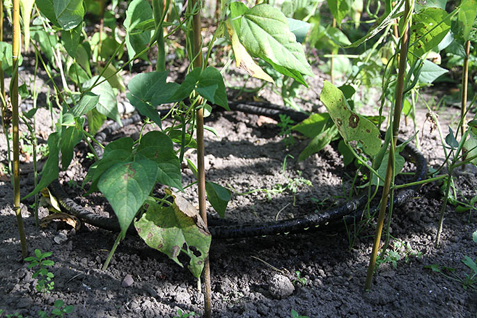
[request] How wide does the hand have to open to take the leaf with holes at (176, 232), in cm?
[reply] 7.1
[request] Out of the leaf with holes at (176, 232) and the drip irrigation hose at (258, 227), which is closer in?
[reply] leaf with holes
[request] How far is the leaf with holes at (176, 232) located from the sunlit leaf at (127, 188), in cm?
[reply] 12.7
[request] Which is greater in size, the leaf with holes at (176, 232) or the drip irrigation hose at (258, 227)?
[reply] drip irrigation hose
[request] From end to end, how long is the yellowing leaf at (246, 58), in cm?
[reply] 9.5
